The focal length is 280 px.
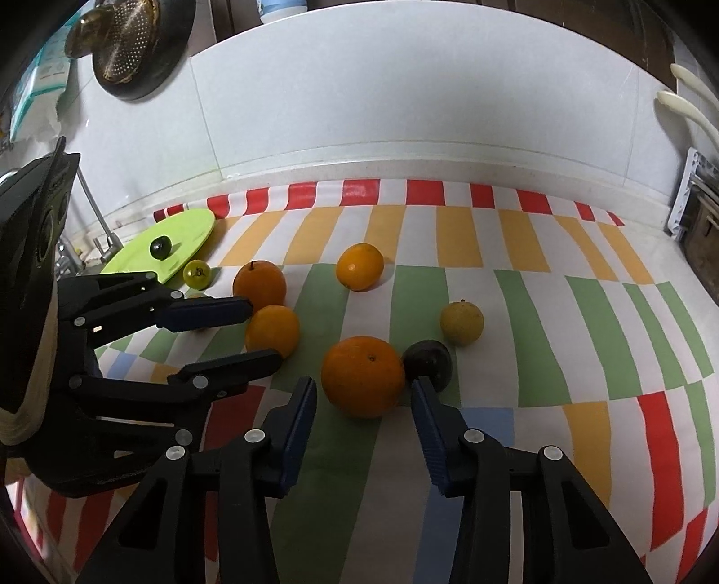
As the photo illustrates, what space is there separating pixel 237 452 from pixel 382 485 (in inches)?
2.92

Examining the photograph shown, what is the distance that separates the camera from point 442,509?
9.7 centimetres

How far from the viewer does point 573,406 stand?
0.117 meters

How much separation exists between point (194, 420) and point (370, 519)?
0.087m

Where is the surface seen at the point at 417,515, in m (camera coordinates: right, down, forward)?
(0.024, 0.092, 0.097)

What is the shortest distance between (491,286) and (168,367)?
0.250 metres

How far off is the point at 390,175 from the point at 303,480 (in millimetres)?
307

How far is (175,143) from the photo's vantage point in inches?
11.20

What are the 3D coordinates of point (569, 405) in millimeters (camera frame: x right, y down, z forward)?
(117, 55, 118)

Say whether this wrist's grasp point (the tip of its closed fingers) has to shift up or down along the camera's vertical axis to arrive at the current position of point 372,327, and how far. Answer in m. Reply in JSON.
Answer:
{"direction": "up", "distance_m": 0.025}

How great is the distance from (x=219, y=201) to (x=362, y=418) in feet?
1.174

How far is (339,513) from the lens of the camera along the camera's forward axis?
0.101m

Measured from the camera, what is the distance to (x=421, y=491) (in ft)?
0.344

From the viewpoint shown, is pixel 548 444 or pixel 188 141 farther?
pixel 188 141

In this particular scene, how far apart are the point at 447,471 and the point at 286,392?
109 mm

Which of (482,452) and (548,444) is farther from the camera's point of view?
(548,444)

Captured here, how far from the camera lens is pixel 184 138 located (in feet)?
0.918

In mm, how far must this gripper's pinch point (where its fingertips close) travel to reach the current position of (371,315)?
63

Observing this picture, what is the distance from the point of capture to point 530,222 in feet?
0.805

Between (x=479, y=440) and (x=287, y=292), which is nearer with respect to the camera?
(x=479, y=440)

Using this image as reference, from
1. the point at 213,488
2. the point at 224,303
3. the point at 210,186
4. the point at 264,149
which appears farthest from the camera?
the point at 210,186

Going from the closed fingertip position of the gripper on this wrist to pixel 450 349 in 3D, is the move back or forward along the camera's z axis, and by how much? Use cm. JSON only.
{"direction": "forward", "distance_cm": 2.8}

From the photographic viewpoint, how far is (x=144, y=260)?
0.285 metres

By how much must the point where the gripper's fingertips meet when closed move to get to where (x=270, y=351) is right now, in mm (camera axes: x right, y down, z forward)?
(-49, -15, 6)

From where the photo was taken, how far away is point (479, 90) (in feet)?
0.700

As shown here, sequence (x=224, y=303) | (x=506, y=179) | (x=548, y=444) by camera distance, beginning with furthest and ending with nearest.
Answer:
(x=506, y=179)
(x=224, y=303)
(x=548, y=444)

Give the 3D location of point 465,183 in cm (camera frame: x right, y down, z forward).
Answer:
(11.8, -14.7, 28.5)
